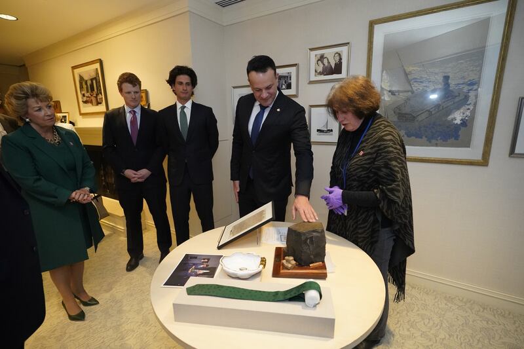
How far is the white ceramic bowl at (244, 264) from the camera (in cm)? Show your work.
Endpoints: (221, 265), (263, 265)
Real span ≈ 17.9 cm
Apparent span = 263 − 221 = 42 px
Focal length ≈ 250 px
Depth = focal length × real span ÷ apparent span = 250 × 17.9 ÷ 42 = 106.5 cm
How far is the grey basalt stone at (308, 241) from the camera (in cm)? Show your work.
Endpoints: (305, 221), (305, 266)
Real span ≈ 18.7 cm
Apparent span = 266 − 221 = 45 px
Depth = focal length × real span ÷ apparent span = 250 × 18.7 ÷ 45 = 103.9 cm
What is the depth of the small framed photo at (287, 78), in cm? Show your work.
Endpoints: (291, 64), (290, 97)
Real span ≈ 32.7 cm
Apparent span = √((291 − 290)² + (97 − 64)²) = 33 px
Depth = focal length × real span ÷ apparent span = 250 × 32.7 ÷ 33 = 247.7 cm
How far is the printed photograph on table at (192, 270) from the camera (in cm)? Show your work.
Endpoints: (163, 285), (222, 256)
Real span ≈ 29.0 cm
Apparent span = √((222 − 163)² + (285 − 256)²) = 66 px
Depth = focal length × real span ÷ apparent span = 250 × 29.0 ÷ 66 = 109.8 cm
